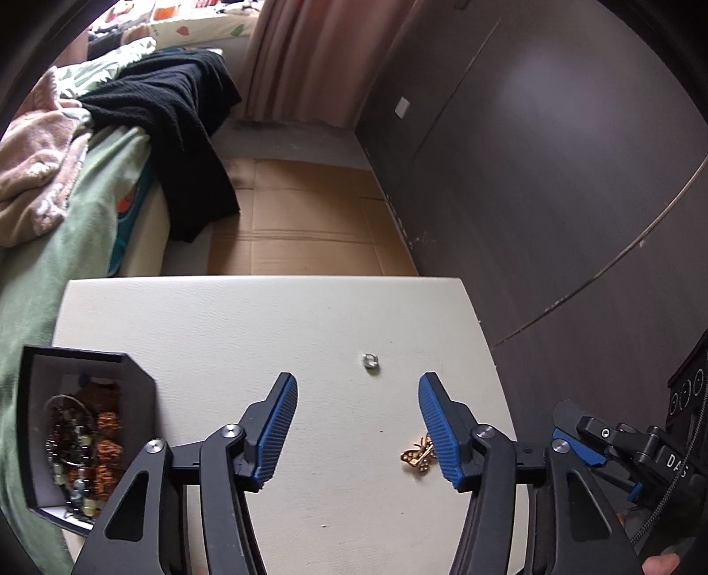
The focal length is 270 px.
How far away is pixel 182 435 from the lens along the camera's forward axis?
0.15 metres

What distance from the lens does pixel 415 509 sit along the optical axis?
0.558 feet

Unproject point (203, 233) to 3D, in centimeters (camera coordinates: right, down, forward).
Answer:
(-47.9, -23.3, 73.6)

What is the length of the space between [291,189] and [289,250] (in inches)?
12.52

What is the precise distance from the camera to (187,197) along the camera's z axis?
554 mm

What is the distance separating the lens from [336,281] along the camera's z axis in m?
0.25

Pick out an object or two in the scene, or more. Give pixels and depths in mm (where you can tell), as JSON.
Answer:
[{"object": "worktop", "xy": [248, 323], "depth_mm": 205}, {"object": "small ring", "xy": [370, 361]}, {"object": "jewelry box", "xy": [84, 436]}]

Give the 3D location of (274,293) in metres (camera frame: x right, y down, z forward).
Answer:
(-0.070, -0.012, 0.226)

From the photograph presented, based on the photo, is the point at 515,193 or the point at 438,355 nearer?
the point at 438,355

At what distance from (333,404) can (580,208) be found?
23.20 inches

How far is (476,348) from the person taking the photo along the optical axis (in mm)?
267

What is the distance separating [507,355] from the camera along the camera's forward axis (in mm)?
602

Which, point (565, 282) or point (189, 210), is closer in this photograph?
point (565, 282)

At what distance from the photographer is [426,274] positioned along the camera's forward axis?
898 millimetres

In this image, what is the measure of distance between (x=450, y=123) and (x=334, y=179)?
0.55m

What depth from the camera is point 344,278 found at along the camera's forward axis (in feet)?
0.84

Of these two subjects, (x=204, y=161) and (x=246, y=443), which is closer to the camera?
(x=246, y=443)
